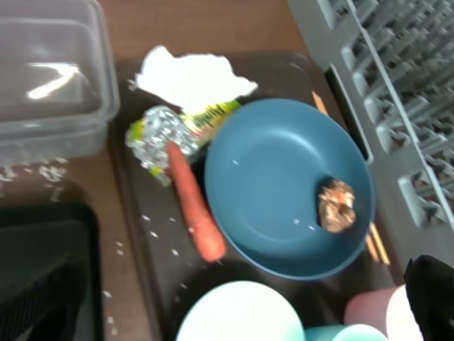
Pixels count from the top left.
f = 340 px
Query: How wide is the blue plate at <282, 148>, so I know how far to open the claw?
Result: 19.7 cm.
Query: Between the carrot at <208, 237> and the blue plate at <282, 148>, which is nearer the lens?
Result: The carrot.
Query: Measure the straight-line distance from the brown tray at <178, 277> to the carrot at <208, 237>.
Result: 5.1 cm.
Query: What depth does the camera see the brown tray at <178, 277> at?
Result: 33.6 cm.
